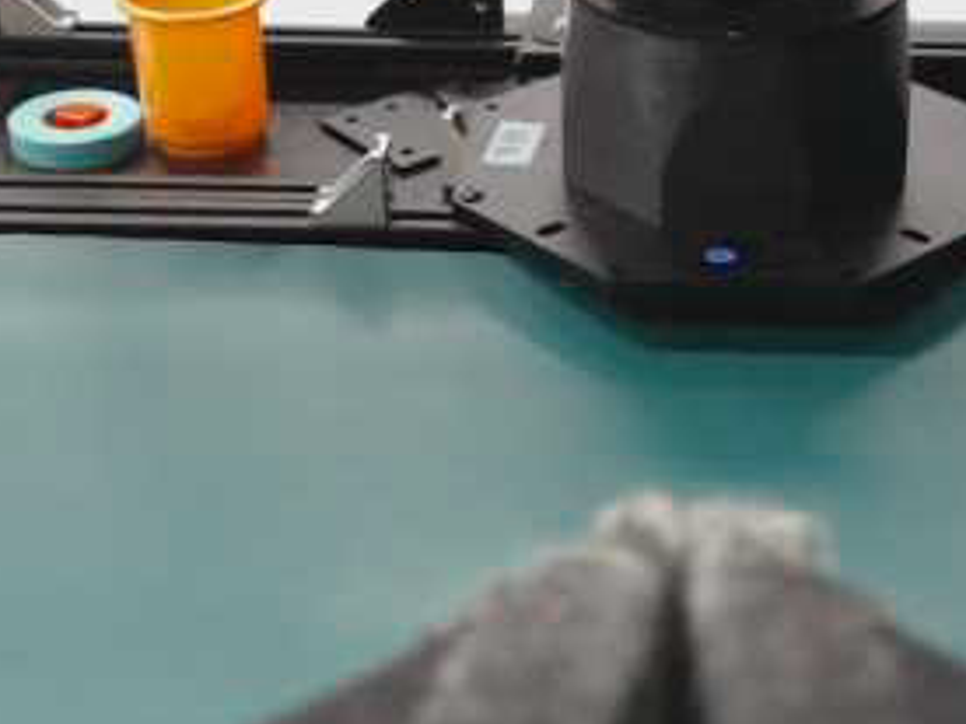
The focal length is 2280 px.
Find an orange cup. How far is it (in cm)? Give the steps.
Position in the image: (194, 15)
Opposite edges: (134, 61), (264, 61)
Size in the image = 264 - 134 = 130 px
Actual size ~ 4.9 cm
Depth = focal length * actual size / size in the image = 2280 * 4.9 / 130 = 85.9 cm
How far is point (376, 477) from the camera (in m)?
0.70
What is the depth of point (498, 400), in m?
0.74
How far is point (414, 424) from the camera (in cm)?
72.4
